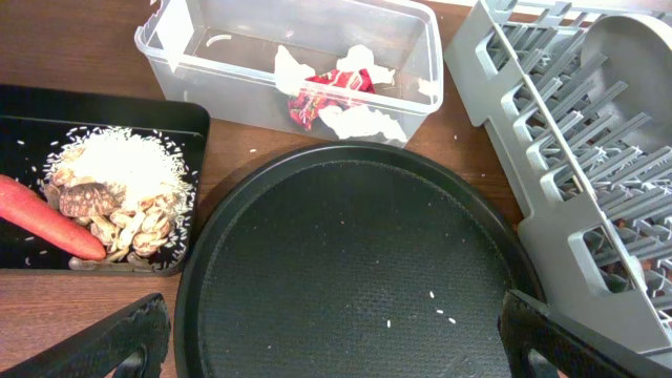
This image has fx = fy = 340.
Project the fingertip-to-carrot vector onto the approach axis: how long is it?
0.176 m
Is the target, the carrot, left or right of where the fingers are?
Left
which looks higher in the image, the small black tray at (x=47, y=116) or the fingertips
The small black tray at (x=47, y=116)
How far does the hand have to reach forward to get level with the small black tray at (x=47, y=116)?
0.285 m
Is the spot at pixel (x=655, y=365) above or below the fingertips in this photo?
Below
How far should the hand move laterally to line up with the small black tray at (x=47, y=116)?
0.307 m left
